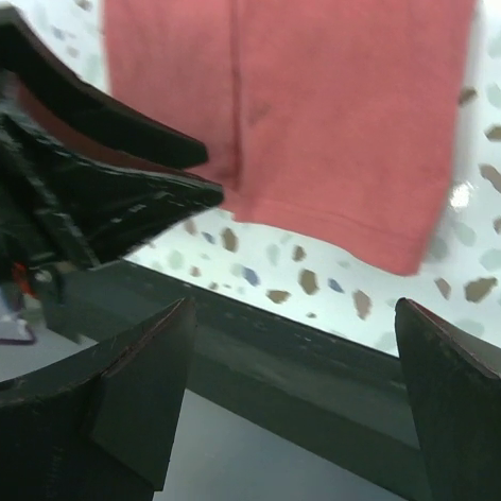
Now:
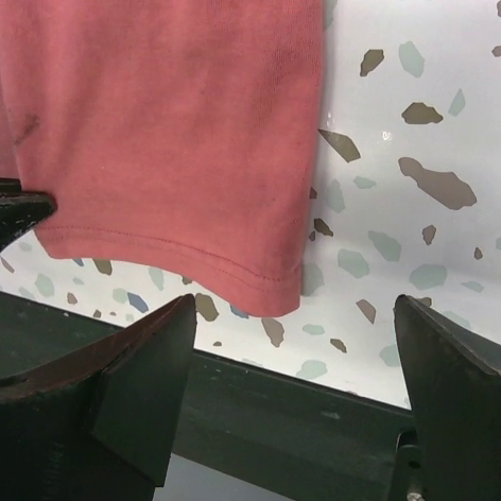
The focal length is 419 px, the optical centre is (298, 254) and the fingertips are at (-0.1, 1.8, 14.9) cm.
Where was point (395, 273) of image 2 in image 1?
[469, 256]
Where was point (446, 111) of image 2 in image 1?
out of view
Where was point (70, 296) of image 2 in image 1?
[195, 270]
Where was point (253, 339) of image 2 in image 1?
[343, 311]
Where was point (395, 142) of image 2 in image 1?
[478, 153]
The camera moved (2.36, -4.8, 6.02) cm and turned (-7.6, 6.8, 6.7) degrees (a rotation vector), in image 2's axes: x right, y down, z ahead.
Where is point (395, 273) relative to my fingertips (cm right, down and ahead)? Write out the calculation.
Same point in image 1: (469, 256)
Lens distortion: small
Without the rotation = (469, 256) rotated by (7.6, -6.8, -6.7) degrees = (411, 185)
Shift in y = 185 - 273 = -88 px
Pixels from centre = 185 - 254 = -69 px
Depth = (focal length * move down - pixels from centre * move ahead) / shift = (419 * (-4.8) - (-69) * 6.02) / (-88) = (-2011.2 - (-415.38)) / (-88) = -1595.82 / (-88) = 18.1 cm
Right of the camera = (x - centre x) * depth / focal length = (395 - 298) * 18.1 / 419 = 4.2 cm
Down from the camera = (y - centre y) * depth / focal length = (273 - 254) * 18.1 / 419 = 0.8 cm
From the fingertips = (right, down, depth) - fingertips = (4.2, 0.8, 18.1) - (-0.1, 1.8, 14.9) = (4.3, -1.0, 3.2) cm
Between the fingers? no
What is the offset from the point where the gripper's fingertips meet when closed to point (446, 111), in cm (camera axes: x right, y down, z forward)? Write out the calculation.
Same point in image 1: out of view, so can't triangulate
Depth: about 14.1 cm
Right of the camera = (x - centre x) * depth / focal length = (446 - 298) * 14.1 / 419 = 5.0 cm
Down from the camera = (y - centre y) * depth / focal length = (111 - 254) * 14.1 / 419 = -4.8 cm
From the fingertips = (right, down, depth) - fingertips = (5.0, -4.8, 14.1) - (-0.1, 1.8, 14.9) = (5.1, -6.6, -0.8) cm
Between the fingers? no
